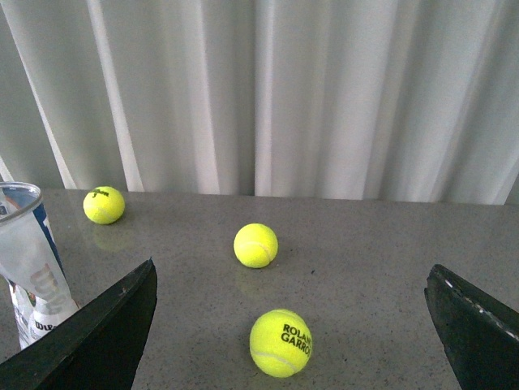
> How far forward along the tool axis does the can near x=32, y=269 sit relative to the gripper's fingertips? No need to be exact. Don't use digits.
Twelve centimetres.
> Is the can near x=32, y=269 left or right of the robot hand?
Left.
